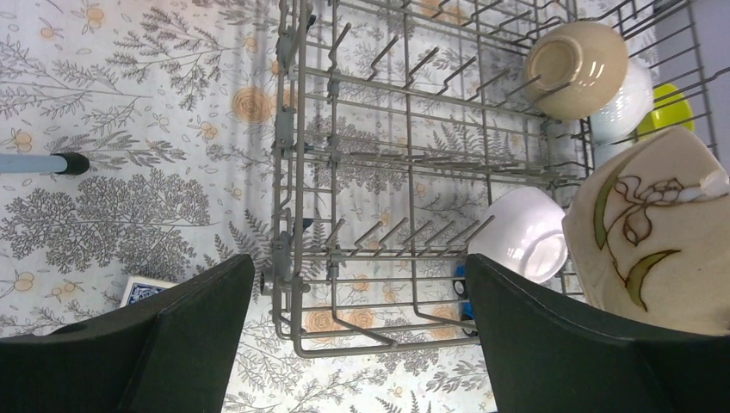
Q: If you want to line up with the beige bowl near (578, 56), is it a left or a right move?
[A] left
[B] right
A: B
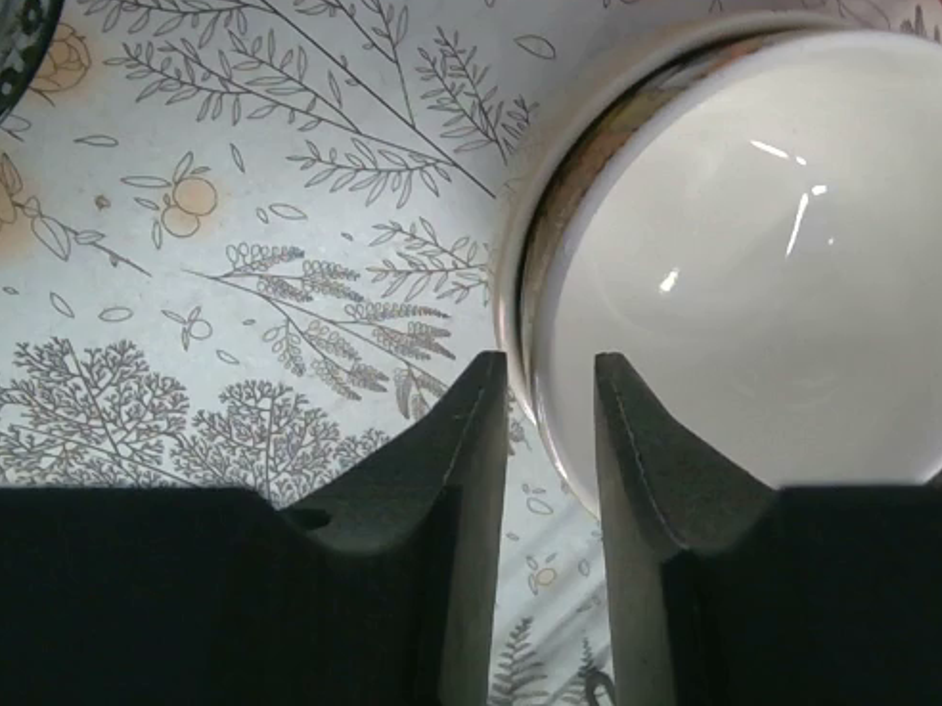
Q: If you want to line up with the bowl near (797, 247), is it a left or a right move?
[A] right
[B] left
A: A
